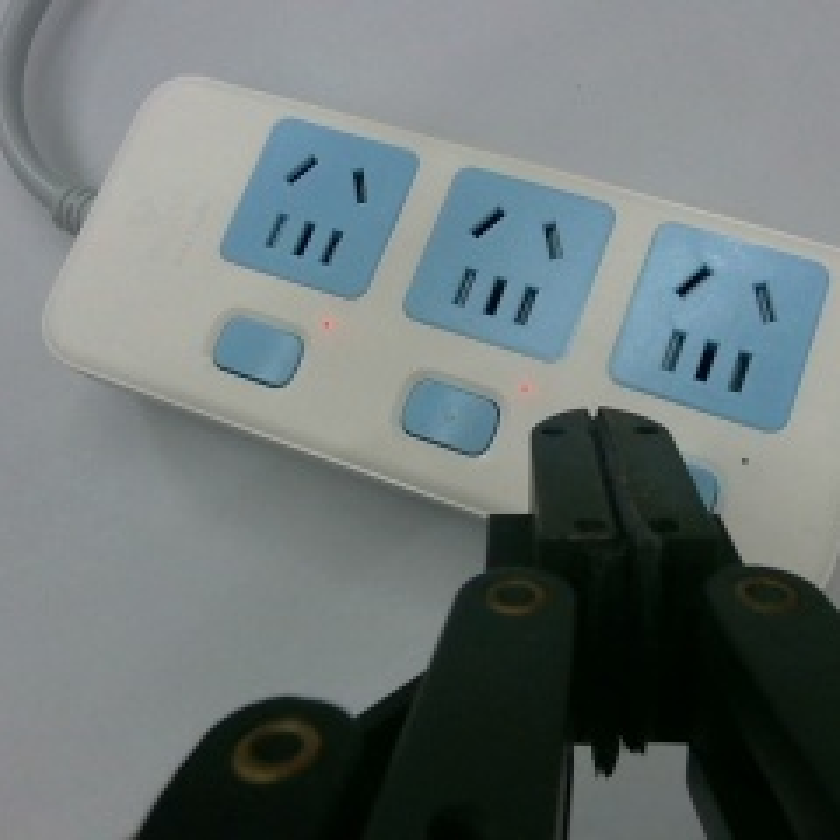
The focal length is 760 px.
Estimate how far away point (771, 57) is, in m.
0.187
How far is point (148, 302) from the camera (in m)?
0.157
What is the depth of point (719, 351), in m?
0.142
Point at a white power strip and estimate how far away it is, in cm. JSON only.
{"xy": [376, 288], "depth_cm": 15.2}
